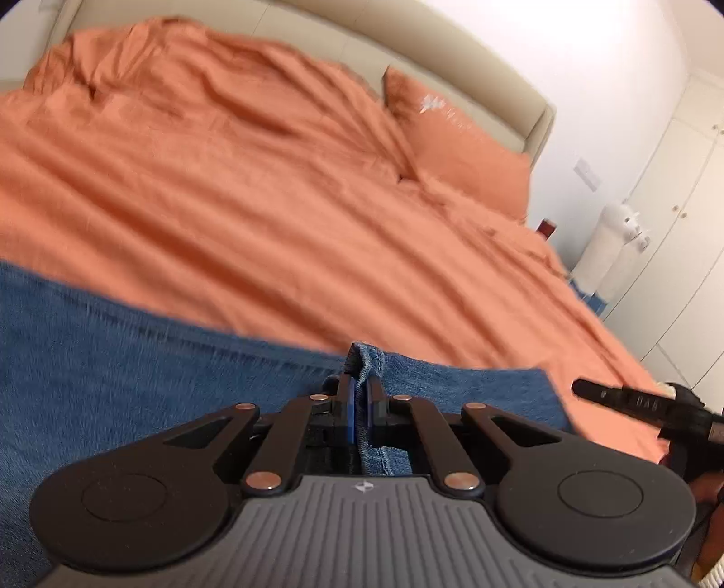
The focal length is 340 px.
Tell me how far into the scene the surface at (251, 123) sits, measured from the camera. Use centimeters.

55.4 centimeters

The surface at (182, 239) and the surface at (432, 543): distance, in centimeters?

25.4 centimeters

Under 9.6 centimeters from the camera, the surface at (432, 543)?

yes

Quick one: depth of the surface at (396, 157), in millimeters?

734 millimeters

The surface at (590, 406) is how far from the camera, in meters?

0.361 meters

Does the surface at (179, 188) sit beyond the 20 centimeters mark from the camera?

yes

